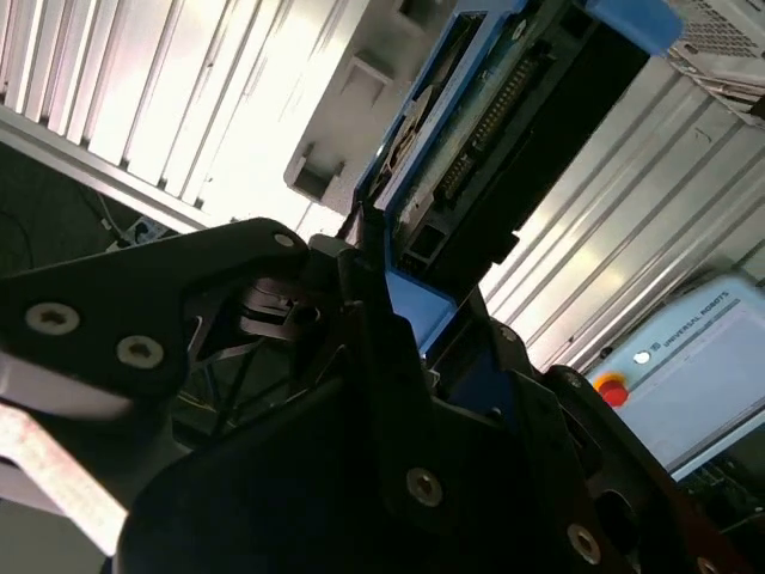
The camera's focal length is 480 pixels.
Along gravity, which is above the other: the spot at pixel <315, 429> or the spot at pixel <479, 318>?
The spot at pixel <315, 429>
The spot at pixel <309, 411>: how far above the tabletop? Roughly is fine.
399 mm
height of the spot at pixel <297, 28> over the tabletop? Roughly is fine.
0 mm
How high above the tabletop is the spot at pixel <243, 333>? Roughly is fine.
368 mm
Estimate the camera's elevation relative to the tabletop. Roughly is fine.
456 mm
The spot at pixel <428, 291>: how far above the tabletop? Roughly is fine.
346 mm
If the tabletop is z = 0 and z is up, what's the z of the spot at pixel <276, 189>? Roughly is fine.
0 mm
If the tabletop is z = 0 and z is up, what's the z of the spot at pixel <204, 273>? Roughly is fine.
378 mm
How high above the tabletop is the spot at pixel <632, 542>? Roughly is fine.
400 mm
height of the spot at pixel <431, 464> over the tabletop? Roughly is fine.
408 mm
